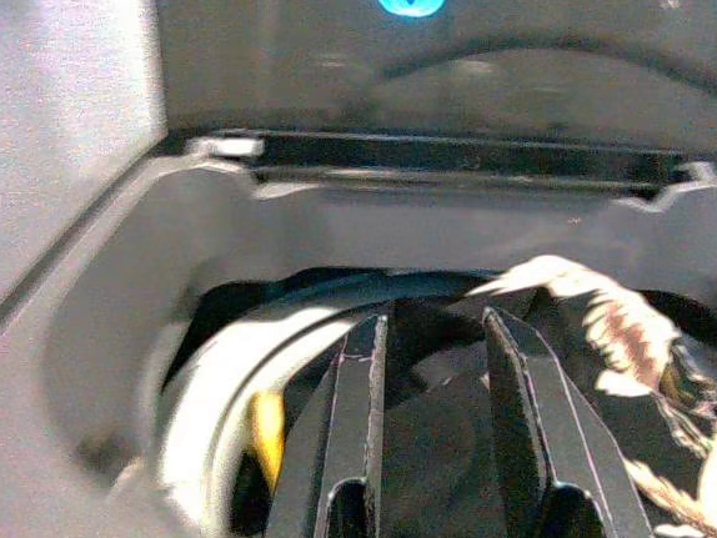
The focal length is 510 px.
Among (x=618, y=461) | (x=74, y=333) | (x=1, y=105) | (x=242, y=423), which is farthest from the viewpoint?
(x=1, y=105)

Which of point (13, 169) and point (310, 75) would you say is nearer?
point (310, 75)

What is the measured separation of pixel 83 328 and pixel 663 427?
299mm

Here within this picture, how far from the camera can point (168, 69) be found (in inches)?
13.19

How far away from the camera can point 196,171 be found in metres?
0.328

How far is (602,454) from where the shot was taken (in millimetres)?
68

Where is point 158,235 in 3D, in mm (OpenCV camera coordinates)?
(-116, -20, 299)

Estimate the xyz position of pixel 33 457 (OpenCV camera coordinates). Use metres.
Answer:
(-0.099, 0.057, 0.157)

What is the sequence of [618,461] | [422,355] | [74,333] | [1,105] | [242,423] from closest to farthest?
[618,461]
[74,333]
[422,355]
[242,423]
[1,105]

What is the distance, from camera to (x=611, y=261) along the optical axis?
1.261ft

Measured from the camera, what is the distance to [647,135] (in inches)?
14.83

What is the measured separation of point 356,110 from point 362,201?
0.220ft

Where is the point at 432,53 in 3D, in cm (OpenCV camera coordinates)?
(5.2, -15.1, 35.3)

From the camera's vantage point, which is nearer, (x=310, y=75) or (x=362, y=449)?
(x=362, y=449)

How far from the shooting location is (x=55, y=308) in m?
0.209

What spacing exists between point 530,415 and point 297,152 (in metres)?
0.308

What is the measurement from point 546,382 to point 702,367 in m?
0.364

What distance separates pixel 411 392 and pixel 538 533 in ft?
0.580

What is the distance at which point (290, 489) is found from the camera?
0.067 meters

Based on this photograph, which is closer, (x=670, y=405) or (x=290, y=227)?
(x=670, y=405)

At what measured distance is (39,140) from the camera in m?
0.474

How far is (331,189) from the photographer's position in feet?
1.184

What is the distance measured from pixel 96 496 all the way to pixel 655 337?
0.309 metres
